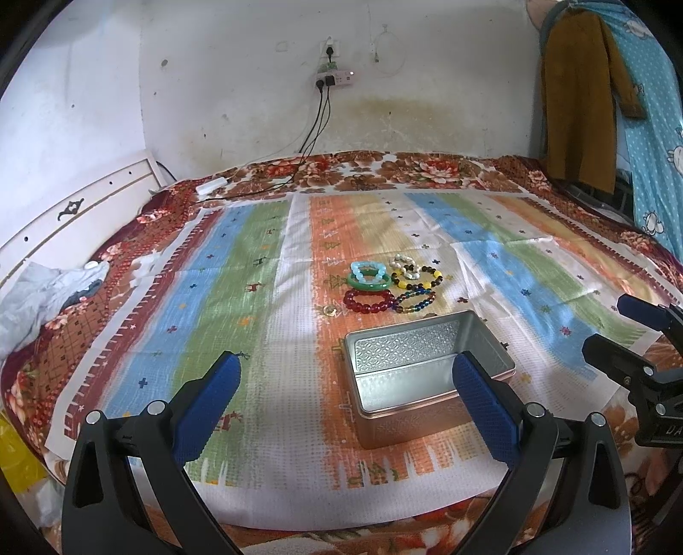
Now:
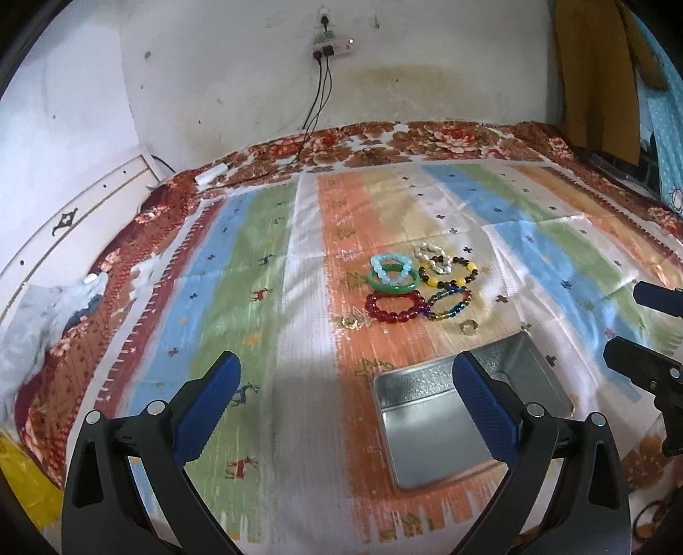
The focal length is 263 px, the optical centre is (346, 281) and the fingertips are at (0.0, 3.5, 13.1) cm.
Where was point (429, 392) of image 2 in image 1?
[394, 364]
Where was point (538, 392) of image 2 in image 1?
[490, 367]
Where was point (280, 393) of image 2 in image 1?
[267, 362]
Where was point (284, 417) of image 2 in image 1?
[269, 381]
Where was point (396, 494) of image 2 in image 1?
[364, 446]
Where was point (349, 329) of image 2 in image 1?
[329, 316]
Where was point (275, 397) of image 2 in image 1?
[263, 365]
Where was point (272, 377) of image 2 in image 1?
[261, 349]
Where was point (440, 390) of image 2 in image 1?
[405, 362]
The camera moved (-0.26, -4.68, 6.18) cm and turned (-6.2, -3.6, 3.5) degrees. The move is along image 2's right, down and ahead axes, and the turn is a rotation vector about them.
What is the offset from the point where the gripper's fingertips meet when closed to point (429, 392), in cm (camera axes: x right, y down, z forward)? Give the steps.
Match in image 1: (394, 364)
Lens distortion: too large to triangulate
Estimated depth ≈ 21.5 cm
Right of the camera ≈ 7.5 cm
Down from the camera ≈ 10.1 cm
Offset = (right, down, depth) - fingertips = (7.5, 10.1, 21.5) - (0.0, 3.5, 13.1) = (7.5, 6.6, 8.4) cm
Between the fingers? no
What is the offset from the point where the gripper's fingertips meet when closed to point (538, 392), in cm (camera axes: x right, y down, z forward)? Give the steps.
Match in image 1: (490, 367)
Lens distortion: too large to triangulate
Estimated depth ≈ 16.1 cm
Right of the camera ≈ 16.0 cm
Down from the camera ≈ 9.2 cm
Offset = (right, down, depth) - fingertips = (16.0, 9.2, 16.1) - (0.0, 3.5, 13.1) = (16.0, 5.7, 3.0) cm
Between the fingers? no
